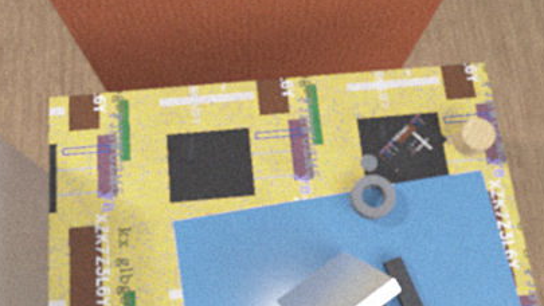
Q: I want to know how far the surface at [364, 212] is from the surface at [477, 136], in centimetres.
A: 18.2 centimeters
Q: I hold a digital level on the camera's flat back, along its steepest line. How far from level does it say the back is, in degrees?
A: 18 deg
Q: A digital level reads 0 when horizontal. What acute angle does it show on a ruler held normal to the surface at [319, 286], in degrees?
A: 26 deg
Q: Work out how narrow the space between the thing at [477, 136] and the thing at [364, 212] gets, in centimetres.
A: 11.2 centimeters
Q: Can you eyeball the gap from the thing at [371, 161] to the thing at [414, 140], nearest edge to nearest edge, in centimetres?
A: 0.7 centimeters
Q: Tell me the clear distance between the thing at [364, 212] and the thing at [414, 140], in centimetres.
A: 2.5 centimeters
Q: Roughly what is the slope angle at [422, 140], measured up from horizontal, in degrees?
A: 0 deg
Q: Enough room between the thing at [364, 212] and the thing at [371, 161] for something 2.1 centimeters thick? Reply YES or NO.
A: NO
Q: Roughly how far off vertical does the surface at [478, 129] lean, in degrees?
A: 90 deg
